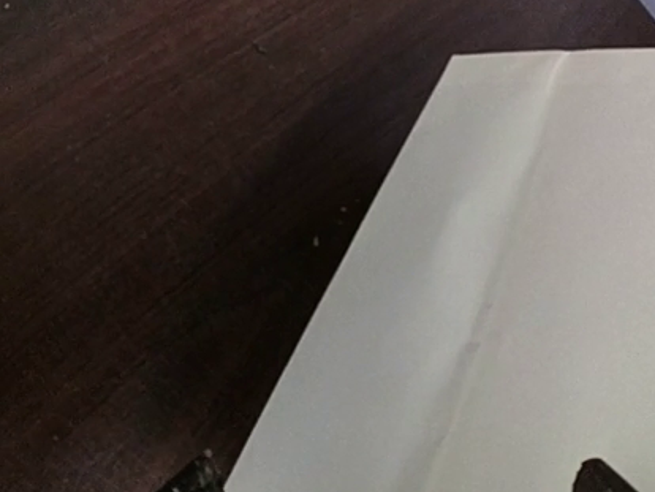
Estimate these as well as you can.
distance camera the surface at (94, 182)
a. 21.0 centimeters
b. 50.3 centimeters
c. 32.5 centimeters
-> a. 21.0 centimeters
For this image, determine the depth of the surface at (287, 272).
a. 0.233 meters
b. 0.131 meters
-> a. 0.233 meters
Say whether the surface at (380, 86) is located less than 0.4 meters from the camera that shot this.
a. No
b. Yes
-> b. Yes
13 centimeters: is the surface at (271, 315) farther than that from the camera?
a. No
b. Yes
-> b. Yes
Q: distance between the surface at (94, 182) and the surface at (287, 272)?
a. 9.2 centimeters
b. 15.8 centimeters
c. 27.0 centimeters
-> a. 9.2 centimeters
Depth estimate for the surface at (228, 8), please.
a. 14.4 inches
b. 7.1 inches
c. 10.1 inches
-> c. 10.1 inches
